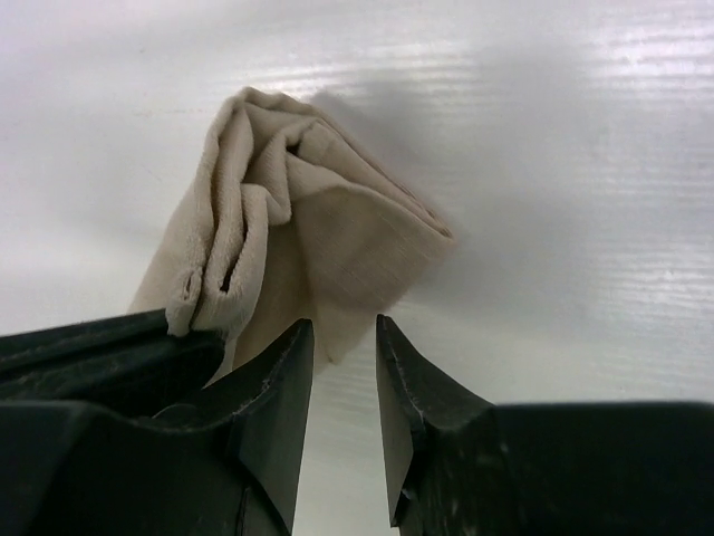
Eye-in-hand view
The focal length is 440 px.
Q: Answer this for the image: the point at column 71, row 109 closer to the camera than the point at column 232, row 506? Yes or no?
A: No.
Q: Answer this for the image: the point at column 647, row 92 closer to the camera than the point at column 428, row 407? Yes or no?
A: No.
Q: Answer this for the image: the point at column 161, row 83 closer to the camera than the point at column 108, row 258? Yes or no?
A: Yes.
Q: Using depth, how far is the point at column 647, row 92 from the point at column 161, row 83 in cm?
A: ~17.8 centimeters
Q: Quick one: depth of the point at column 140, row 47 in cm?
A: 18.1 centimeters or so.
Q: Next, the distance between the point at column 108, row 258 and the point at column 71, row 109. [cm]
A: I get 7.3 centimeters.
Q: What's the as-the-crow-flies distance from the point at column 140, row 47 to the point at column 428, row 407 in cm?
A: Just about 18.7 centimeters.
